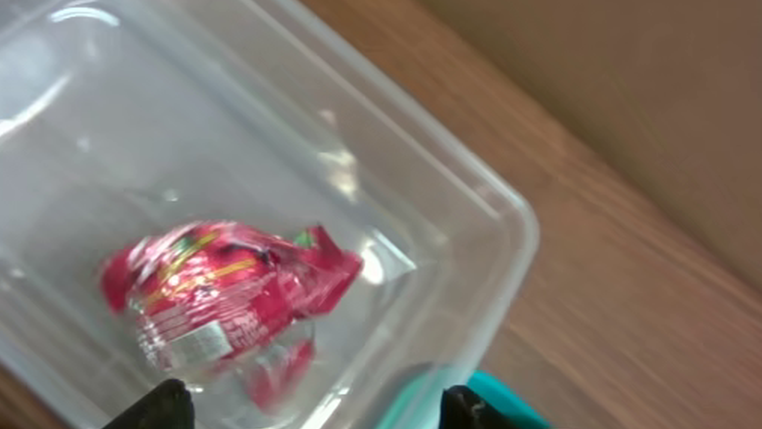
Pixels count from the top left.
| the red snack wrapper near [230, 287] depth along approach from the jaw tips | 141 mm |
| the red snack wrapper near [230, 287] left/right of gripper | left |
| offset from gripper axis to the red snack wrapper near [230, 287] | left 45 mm, down 63 mm |
